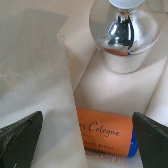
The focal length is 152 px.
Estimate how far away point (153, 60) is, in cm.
24.4
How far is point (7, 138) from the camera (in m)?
0.09
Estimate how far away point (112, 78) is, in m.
0.26
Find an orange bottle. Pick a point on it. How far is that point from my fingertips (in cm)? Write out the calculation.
Where the fingertips would meet: pixel (87, 114), depth ≈ 14.9 cm
Orange bottle: pixel (105, 133), depth ≈ 19.1 cm
Forward = object depth - fingertip depth = 19.1 - 14.9 = 4.2 cm
Right of the fingertips ≈ 2.1 cm
Down from the fingertips ≈ 3.0 cm
Distance = √(forward² + right² + down²) = √(4.2² + 2.1² + 3.0²) = 5.6 cm
